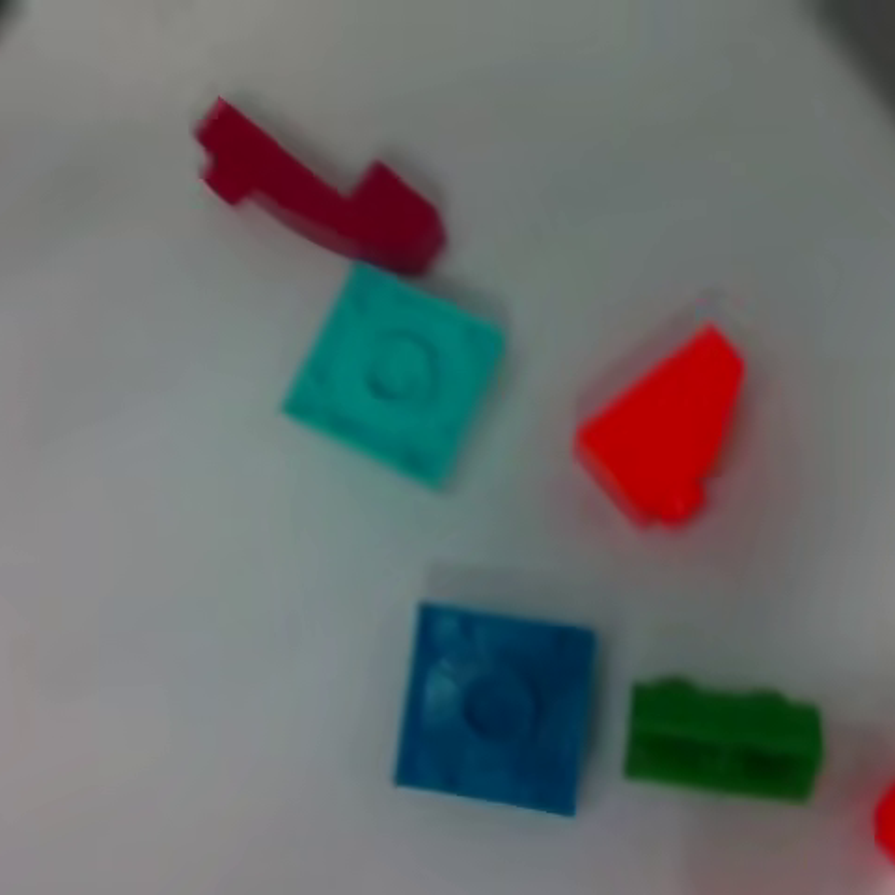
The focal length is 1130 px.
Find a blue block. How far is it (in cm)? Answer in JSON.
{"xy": [496, 716], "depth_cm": 19.3}
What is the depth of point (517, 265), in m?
0.219
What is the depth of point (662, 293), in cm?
21.6
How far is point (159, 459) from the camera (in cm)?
21.5
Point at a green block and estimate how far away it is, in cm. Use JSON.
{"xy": [741, 744], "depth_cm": 18.5}
